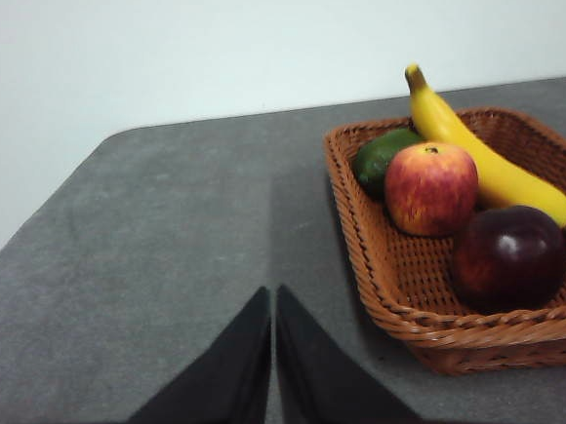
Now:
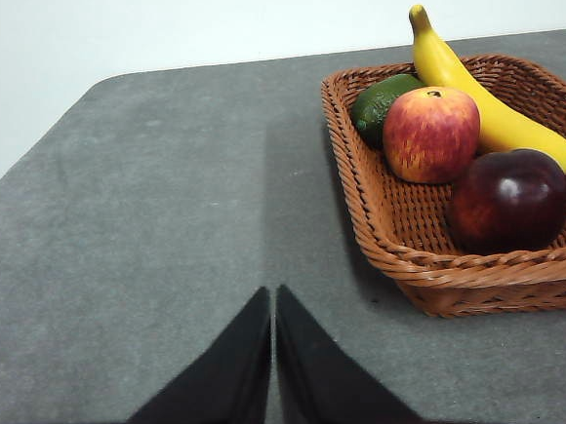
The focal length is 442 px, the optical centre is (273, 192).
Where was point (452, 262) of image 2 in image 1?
[454, 322]
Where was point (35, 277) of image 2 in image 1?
[46, 336]
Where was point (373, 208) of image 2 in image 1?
[376, 265]
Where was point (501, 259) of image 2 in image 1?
[502, 319]
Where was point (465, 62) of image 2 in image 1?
[462, 116]
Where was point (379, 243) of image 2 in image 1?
[382, 302]
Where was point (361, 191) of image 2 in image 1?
[364, 248]
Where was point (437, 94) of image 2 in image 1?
[435, 150]
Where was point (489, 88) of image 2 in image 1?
[485, 140]
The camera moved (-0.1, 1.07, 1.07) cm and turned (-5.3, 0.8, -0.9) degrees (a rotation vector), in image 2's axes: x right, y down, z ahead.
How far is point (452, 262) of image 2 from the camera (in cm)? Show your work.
Match in image 1: (454, 322)
Lens distortion: small
Corrected for the turn = (454, 322) rotated by (5.3, -0.8, 0.9) degrees = (441, 281)
Disparity in y = 281 - 262 = 19 px
Pixels from centre = 281 - 192 = 89 px
Depth = (focal length · move down - pixels from centre · move ahead) / disparity = (442 · 1.07 - 89 · 1.07) / 19 = (472.94 - 95.23) / 19 = 377.71 / 19 = 19.9 cm
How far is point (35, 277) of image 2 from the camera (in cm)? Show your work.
Match in image 1: (46, 336)
Lens distortion: small
Corrected for the turn = (46, 336) rotated by (5.3, -0.8, 0.9) degrees = (42, 289)
Disparity in y = 289 - 277 = 12 px
Pixels from centre = 289 - 192 = 97 px
Depth = (focal length · move down - pixels from centre · move ahead) / disparity = (442 · 1.07 - 97 · 1.07) / 12 = (472.94 - 103.79) / 12 = 369.15 / 12 = 30.8 cm
